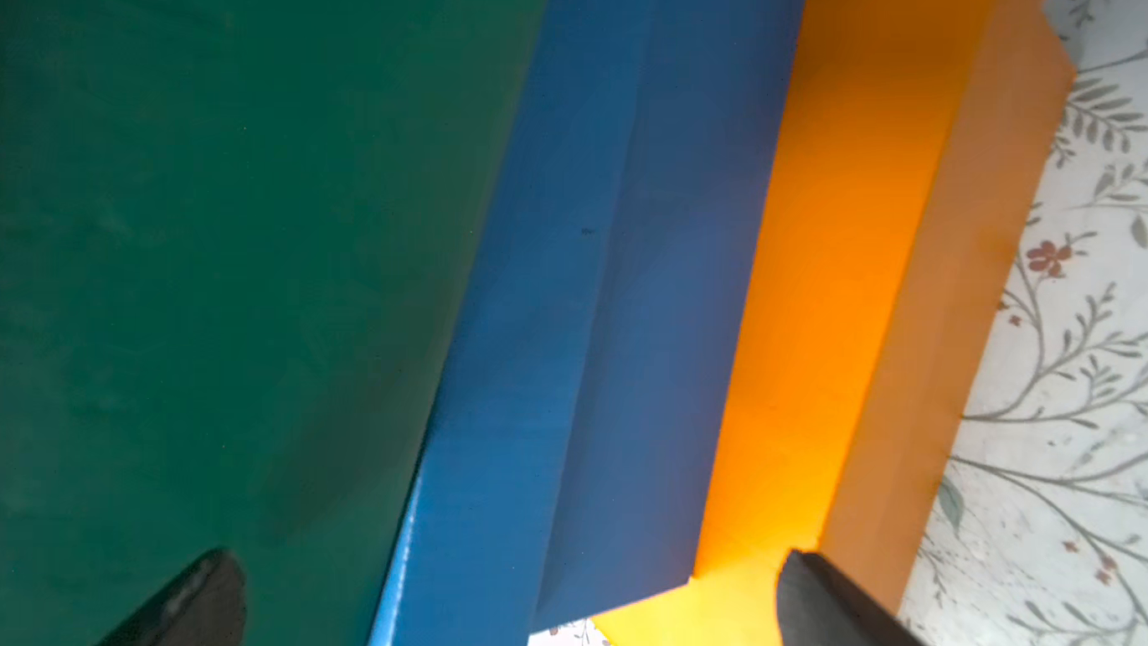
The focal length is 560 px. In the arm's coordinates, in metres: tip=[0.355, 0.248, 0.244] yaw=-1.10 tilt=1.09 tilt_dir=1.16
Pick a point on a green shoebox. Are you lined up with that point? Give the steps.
Green shoebox: at (128, 160)
Going straight down, the gripper lands at: (834, 525)
Offset right in the image ≈ -0.009 m
Offset up in the image ≈ 0.056 m
Image right, in the arm's axes = (cos(yaw), sin(yaw)) = (cos(-1.10), sin(-1.10)) = (0.454, -0.891)
Image up, in the arm's axes = (-sin(yaw), cos(yaw)) = (0.891, 0.454)
Move = offset right × image right + offset up × image up = -0.009 × (0.454, -0.891) + 0.056 × (0.891, 0.454) = (0.046, 0.033) m
Target = tip + move = (0.355, 0.248) + (0.046, 0.033) = (0.401, 0.281) m
Length of the move = √(0.046² + 0.033²) = 0.057 m
Lined up (within 0.02 m)? 0.057 ≥ 0.02, so no
